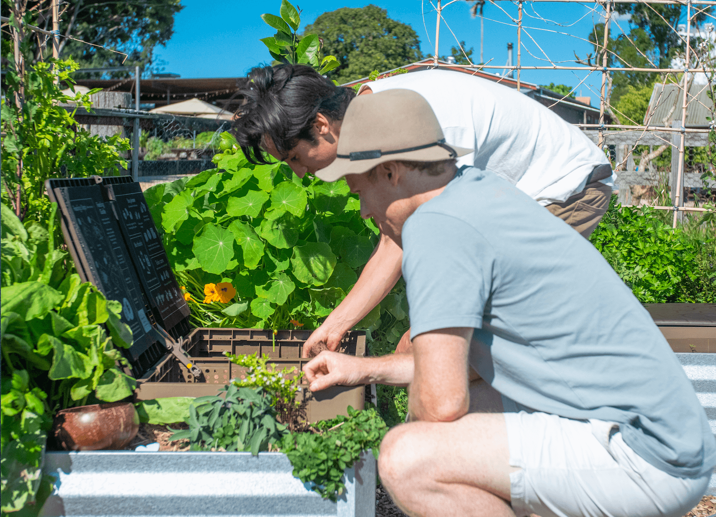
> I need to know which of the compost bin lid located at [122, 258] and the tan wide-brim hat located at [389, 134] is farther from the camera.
The more distant is the compost bin lid.
